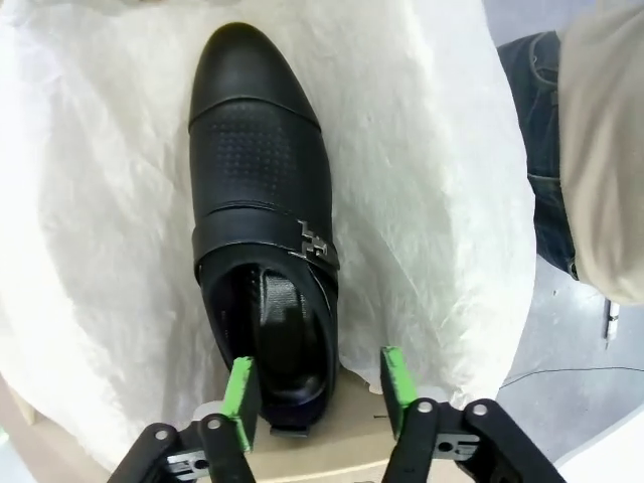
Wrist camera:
Does the width of the glossy black leather shoe exceed 120 mm? (yes/no) No
Express, in the camera's frame, the shift needed to bring the glossy black leather shoe at pixel (267, 266) to the location of the buckle strap at pixel (226, 226): left/right, up/down, forward/back. (Unit: mm) Use signs: + is right and down and forward. -21, -20, +3
